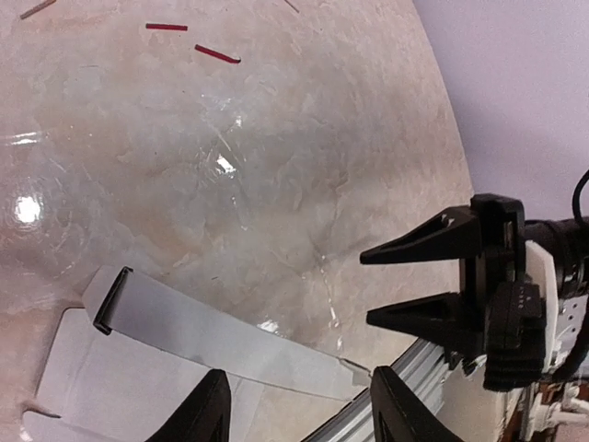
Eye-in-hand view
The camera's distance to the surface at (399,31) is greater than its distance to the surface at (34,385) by 0.323 metres.
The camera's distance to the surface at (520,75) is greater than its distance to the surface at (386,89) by 0.085 metres.
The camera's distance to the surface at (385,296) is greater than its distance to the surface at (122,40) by 0.154 metres.
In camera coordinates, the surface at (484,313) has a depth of 0.166 metres.
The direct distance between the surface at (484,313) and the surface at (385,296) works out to 0.178 metres.
